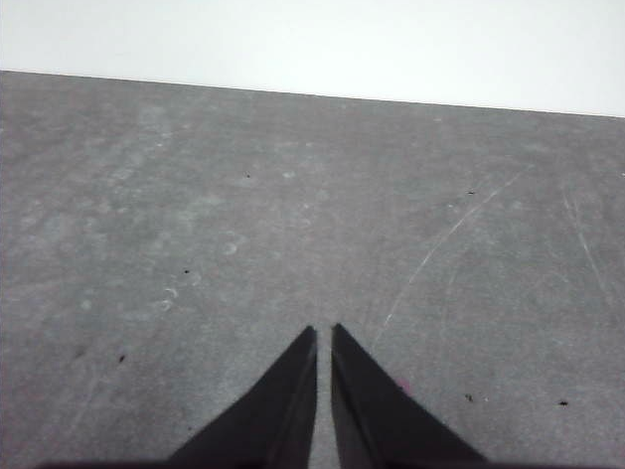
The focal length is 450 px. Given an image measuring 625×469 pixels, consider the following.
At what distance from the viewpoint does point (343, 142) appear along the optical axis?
1.814 ft

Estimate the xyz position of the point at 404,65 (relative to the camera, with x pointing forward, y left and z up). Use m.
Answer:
(0.668, -0.138, 0.253)

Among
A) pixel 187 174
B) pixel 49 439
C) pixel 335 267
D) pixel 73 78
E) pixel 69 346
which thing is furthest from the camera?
pixel 73 78

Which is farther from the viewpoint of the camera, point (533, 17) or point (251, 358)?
point (533, 17)

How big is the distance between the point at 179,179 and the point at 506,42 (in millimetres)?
502

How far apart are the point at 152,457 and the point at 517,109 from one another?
27.26 inches

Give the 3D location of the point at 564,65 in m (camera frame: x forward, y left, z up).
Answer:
(0.649, -0.368, 0.248)

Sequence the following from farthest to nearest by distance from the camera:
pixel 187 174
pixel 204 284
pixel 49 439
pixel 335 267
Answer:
1. pixel 187 174
2. pixel 335 267
3. pixel 204 284
4. pixel 49 439

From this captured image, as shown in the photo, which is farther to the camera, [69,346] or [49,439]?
[69,346]

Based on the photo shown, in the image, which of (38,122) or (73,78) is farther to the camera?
(73,78)

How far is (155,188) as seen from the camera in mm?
428

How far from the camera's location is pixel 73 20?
2.184ft

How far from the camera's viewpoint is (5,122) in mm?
539

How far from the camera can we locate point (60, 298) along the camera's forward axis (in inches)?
11.71

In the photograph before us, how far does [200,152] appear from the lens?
502mm

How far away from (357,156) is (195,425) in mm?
365

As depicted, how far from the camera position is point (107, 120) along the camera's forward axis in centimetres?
56.2

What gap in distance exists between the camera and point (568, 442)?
230 millimetres

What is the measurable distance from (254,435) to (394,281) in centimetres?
27.0

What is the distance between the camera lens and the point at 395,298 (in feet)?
1.04

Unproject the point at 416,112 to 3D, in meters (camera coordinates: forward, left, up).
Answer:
(0.663, -0.155, 0.181)

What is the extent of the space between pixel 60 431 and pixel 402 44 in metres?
0.62

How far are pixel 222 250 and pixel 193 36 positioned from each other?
1.480ft
